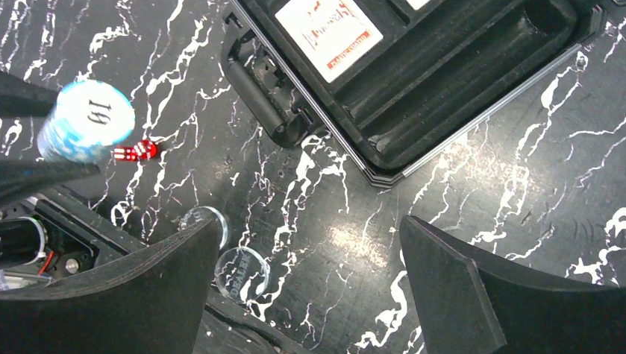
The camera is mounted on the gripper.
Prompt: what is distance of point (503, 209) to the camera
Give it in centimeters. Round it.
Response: Approximately 30 cm.

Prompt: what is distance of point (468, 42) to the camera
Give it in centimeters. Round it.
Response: Approximately 28 cm.

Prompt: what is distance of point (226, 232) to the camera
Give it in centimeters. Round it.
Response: Approximately 37 cm.

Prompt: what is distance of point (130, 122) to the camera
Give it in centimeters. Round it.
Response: Approximately 21 cm.

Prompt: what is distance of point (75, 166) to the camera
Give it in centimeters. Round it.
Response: Approximately 21 cm.

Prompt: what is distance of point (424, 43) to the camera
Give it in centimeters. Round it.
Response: Approximately 30 cm.

